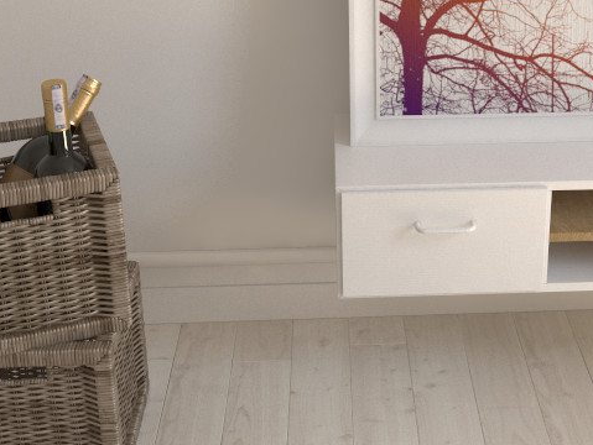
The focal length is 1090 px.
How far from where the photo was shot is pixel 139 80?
6.77 ft

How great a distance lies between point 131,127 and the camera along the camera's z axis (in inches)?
83.0

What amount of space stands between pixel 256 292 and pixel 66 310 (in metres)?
0.58

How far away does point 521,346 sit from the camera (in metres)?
2.15

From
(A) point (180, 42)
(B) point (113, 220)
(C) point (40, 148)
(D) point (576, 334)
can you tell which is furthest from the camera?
(D) point (576, 334)

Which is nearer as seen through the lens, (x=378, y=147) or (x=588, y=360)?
(x=378, y=147)

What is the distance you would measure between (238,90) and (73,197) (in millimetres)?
506

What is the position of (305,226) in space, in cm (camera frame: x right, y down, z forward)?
(2, 1, 220)

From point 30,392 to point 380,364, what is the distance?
666 mm

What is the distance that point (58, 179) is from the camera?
163cm

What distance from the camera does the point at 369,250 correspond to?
1.83m

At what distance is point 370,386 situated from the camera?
6.78ft

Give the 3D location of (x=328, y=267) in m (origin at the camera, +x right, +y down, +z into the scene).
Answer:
(0.07, 0.09, 2.23)

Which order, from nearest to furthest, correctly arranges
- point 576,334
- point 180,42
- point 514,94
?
point 514,94 < point 180,42 < point 576,334

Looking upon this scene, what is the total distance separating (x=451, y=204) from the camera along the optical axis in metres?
1.79

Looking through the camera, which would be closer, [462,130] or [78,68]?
[462,130]

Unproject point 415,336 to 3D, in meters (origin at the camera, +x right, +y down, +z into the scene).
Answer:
(0.24, 0.23, 2.20)

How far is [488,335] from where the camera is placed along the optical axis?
2192 millimetres

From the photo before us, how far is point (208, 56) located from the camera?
2.04 meters

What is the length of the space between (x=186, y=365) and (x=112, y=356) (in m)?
0.43

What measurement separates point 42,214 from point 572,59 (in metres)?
0.92

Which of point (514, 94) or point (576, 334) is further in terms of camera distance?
point (576, 334)

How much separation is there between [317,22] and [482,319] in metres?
0.70
